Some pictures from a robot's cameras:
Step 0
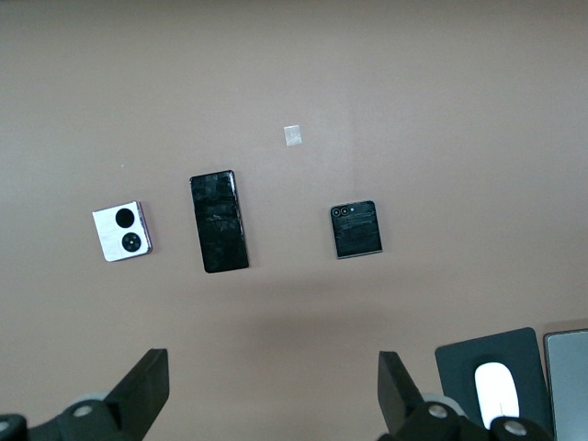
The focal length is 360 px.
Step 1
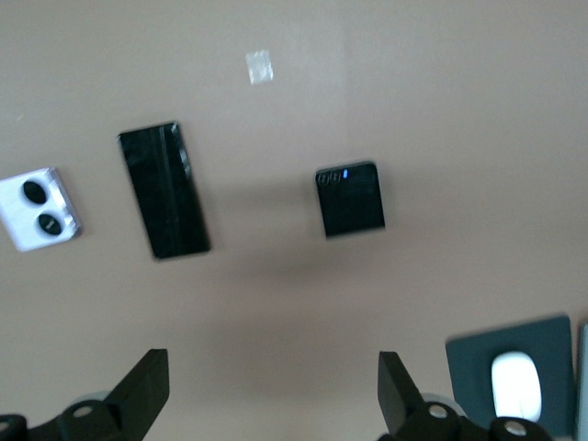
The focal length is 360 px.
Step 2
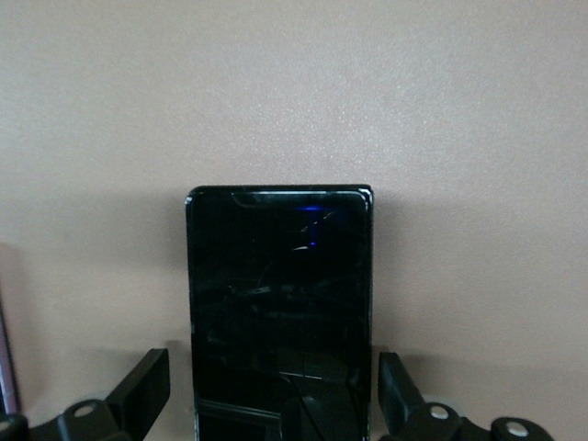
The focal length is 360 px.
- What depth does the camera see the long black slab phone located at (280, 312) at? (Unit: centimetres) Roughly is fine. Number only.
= 13
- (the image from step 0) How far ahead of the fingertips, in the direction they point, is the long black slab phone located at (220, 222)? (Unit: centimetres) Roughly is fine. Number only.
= 41
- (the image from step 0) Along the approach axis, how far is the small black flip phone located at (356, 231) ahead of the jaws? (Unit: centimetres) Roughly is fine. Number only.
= 40
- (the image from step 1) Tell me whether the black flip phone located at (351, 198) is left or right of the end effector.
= right
